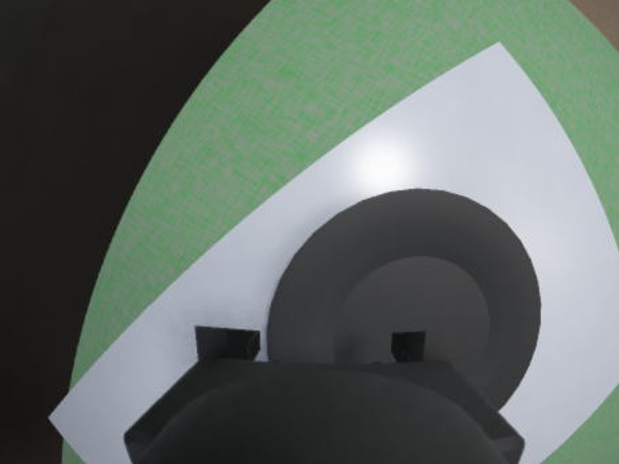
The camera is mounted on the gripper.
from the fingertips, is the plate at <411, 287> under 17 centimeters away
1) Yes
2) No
1)
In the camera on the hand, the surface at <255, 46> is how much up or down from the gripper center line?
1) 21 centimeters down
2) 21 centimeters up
2)
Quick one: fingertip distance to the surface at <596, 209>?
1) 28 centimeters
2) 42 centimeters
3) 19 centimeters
1)
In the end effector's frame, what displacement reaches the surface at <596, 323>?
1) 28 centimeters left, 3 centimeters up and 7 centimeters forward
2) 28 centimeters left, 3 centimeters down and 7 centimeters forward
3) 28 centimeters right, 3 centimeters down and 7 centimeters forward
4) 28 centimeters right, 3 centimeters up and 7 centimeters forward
3)
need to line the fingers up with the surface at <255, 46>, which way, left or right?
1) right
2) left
2)
